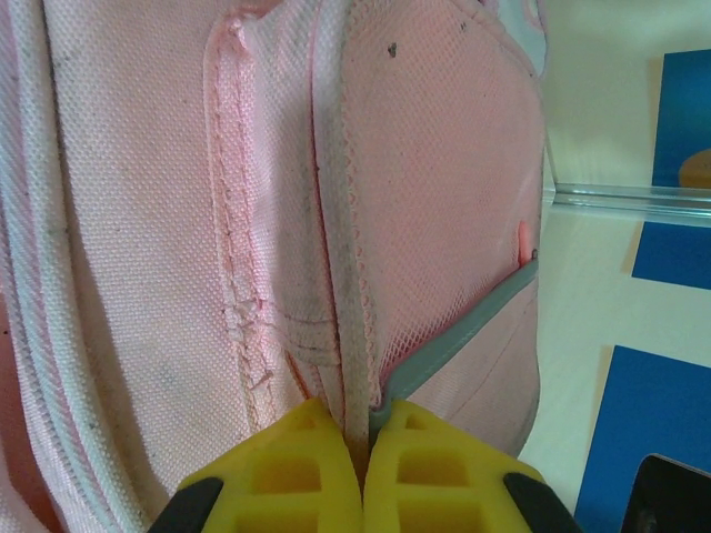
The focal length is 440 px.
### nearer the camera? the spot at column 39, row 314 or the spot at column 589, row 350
The spot at column 39, row 314.

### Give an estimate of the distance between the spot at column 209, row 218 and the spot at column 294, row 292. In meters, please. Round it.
0.03 meters.

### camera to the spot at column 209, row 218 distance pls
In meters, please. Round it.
0.09 meters.

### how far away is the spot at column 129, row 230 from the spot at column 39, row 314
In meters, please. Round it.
0.02 meters.

